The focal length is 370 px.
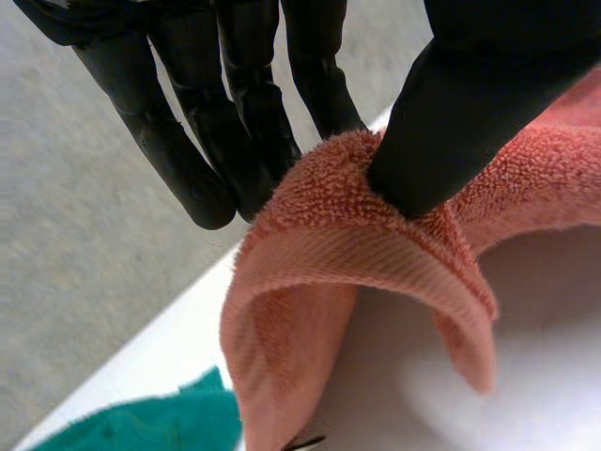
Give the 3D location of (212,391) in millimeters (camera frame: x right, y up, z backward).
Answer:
(-88, -161, -364)

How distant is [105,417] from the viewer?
1.046ft

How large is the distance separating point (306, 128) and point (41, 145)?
0.456 meters

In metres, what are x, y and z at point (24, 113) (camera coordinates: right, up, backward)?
(-0.383, 0.160, -0.506)

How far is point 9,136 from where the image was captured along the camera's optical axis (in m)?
0.503

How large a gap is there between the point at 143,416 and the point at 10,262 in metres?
0.360

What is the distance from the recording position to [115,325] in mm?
616

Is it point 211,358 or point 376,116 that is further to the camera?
point 376,116

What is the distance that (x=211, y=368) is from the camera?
0.414m

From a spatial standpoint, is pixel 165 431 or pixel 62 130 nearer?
pixel 165 431

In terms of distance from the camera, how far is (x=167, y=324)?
1.935 feet

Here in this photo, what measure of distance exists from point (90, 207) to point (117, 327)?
0.677 feet

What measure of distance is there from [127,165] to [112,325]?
267 millimetres

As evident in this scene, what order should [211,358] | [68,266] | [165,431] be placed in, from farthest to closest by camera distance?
[68,266], [211,358], [165,431]

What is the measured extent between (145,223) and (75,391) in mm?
295

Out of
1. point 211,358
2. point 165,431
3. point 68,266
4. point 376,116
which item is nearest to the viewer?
point 165,431

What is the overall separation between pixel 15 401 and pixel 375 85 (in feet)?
2.883

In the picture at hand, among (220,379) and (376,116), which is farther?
(376,116)

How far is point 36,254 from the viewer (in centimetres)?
54.6

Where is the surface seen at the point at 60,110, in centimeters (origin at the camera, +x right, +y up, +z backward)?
(-34.6, 17.0, -52.5)

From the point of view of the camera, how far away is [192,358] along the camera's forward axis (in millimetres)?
466

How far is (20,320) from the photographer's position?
547mm

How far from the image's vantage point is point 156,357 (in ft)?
1.715
